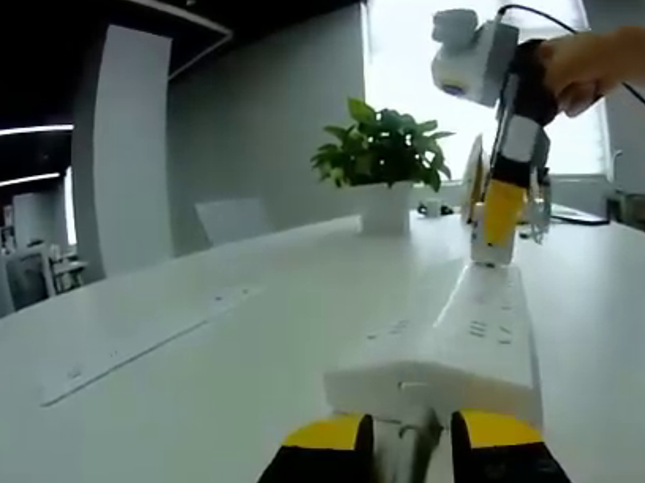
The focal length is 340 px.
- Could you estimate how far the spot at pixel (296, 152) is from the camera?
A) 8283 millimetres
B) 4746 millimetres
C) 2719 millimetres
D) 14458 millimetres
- C)
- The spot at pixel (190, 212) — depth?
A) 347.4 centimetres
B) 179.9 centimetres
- A)
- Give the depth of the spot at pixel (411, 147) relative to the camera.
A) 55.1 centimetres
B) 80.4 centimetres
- B)
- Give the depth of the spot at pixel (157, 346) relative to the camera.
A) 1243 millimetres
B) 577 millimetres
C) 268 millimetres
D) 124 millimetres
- C)
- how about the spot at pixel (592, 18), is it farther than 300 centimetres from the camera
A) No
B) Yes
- A)
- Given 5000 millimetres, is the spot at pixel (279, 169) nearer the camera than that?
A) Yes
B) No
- A)
